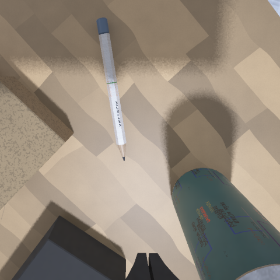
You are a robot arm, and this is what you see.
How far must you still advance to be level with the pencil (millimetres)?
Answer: 139mm
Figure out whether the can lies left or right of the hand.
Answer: right
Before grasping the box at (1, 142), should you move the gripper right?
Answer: no
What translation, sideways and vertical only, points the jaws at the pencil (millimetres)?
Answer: 17mm left, then 65mm up
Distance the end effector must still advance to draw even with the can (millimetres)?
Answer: 47mm
